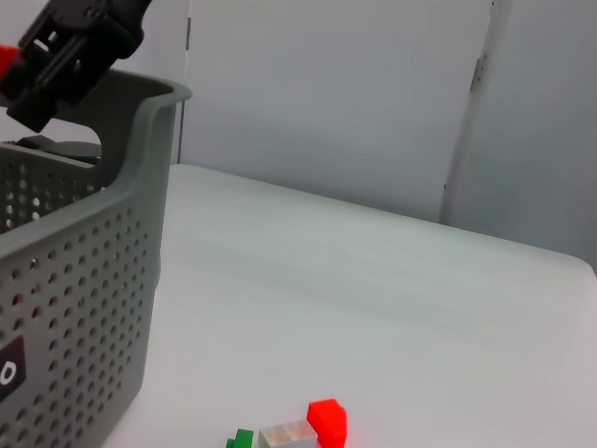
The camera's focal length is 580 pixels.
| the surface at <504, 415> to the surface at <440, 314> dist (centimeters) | 14 |
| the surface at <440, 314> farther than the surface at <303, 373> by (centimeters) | 12 |
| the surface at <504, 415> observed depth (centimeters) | 42 |
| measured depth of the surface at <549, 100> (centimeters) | 78 |
